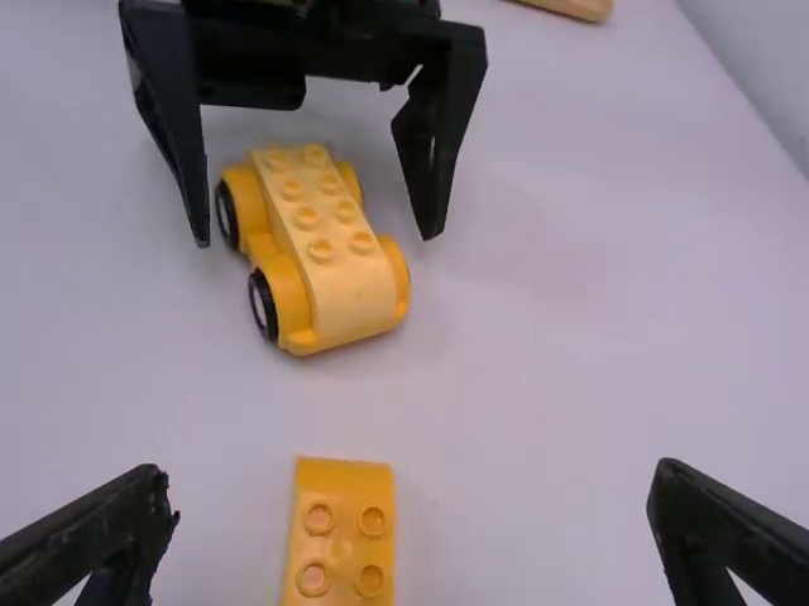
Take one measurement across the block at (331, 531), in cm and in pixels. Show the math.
Physical size ≈ 3.2 cm
Edges: (288, 531), (394, 533)
Apparent size = sqrt((394 - 288)^2 + (533 - 531)^2) = 106 px
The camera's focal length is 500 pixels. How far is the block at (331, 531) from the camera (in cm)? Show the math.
Distance = focal length * physical size / apparent size = 500 * 3.2 / 106 = 15.1 cm
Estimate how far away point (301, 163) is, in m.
0.203
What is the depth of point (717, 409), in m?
0.244
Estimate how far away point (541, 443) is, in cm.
20.7
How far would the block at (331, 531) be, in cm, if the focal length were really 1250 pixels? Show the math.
Distance = focal length * physical size / apparent size = 1250 * 3.2 / 106 = 37.7 cm
